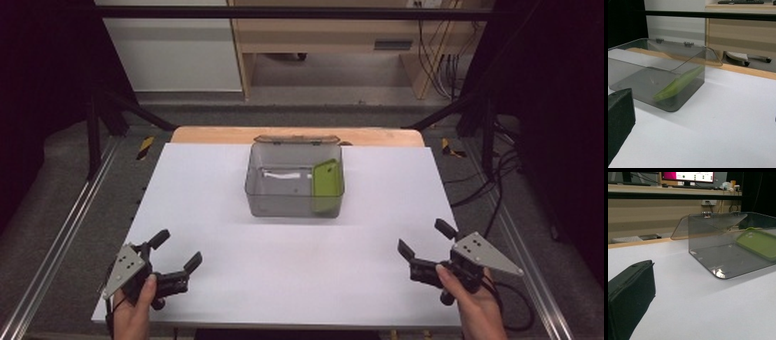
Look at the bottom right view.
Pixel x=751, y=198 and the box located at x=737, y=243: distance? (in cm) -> 139.6
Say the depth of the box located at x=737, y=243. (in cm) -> 26.8
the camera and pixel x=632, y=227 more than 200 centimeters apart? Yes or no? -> No.
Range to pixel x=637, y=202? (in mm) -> 1348
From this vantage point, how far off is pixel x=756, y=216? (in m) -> 0.449
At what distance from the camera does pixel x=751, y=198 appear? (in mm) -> 1447
